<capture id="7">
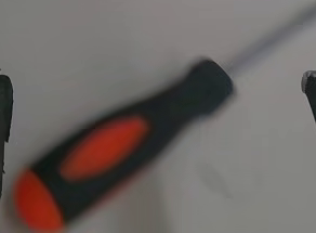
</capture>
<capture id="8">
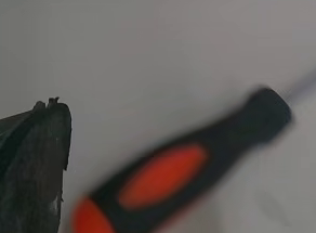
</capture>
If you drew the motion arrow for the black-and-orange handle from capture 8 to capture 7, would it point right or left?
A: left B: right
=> A
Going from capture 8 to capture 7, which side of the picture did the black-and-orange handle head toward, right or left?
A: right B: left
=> B
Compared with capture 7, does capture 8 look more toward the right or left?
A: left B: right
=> A
